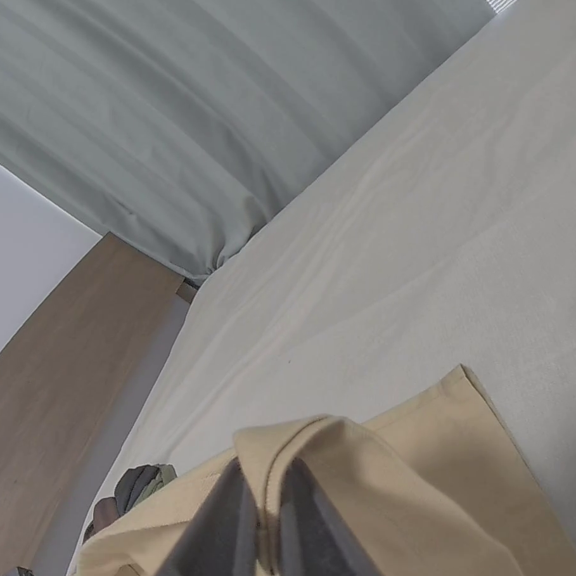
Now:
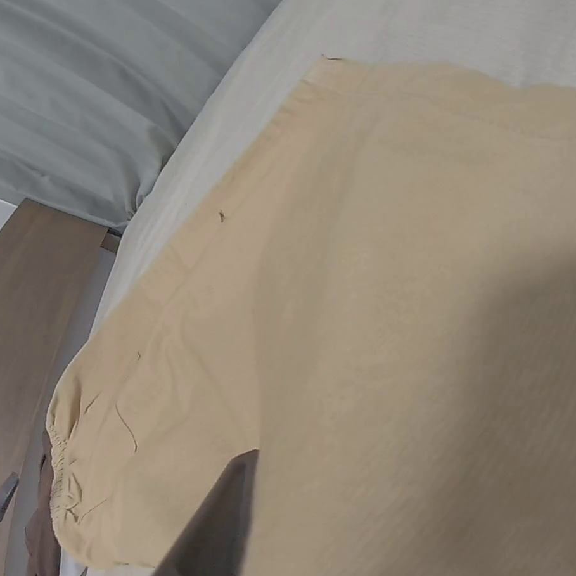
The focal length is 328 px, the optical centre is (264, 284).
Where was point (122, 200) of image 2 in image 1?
[204, 255]
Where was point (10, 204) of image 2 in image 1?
[94, 234]
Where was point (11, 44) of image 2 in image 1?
[119, 84]
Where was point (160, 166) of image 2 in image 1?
[248, 236]
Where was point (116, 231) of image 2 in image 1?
[193, 283]
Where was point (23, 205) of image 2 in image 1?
[106, 238]
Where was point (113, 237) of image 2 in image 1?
[188, 288]
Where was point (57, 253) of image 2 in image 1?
[131, 295]
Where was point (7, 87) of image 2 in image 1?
[110, 125]
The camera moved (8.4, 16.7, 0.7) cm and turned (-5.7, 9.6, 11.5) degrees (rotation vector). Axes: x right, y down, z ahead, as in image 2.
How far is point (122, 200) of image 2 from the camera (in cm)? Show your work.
Match in image 1: (204, 255)
Lens distortion: too large to triangulate
Estimated depth ≈ 124.7 cm
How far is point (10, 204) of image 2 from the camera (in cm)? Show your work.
Match in image 1: (94, 234)
Lens distortion: too large to triangulate
Estimated depth ≈ 115.8 cm
